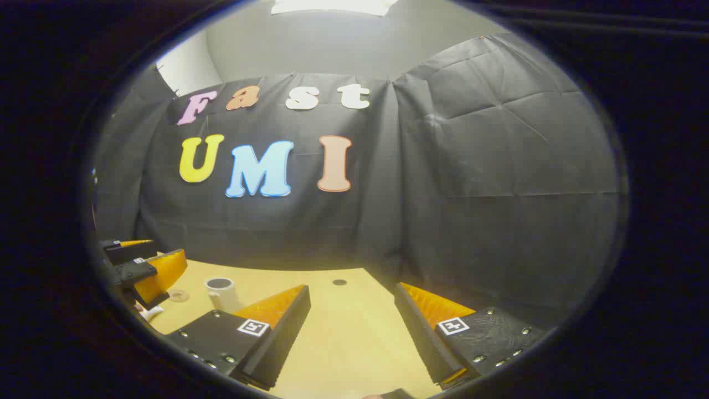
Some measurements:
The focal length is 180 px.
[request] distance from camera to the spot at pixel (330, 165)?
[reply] ~82.4 cm.
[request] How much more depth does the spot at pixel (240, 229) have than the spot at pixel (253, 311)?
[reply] ~63.4 cm.
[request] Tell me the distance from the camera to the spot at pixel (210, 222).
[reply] ~67.5 cm.
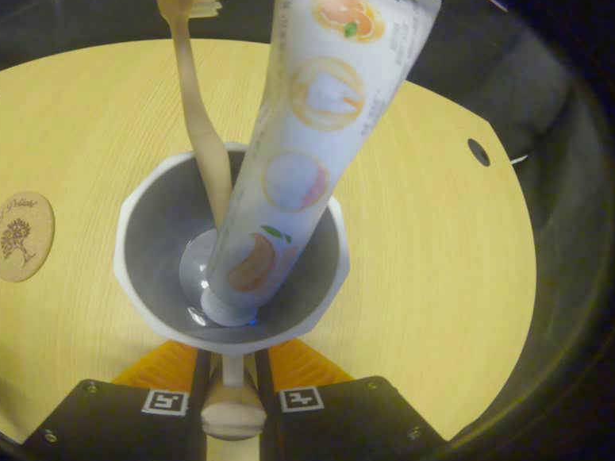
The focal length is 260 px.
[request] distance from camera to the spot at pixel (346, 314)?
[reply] ~18.5 cm.
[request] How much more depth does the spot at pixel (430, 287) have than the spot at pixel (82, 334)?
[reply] ~10.5 cm.
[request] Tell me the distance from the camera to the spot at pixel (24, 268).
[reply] ~10.2 cm.
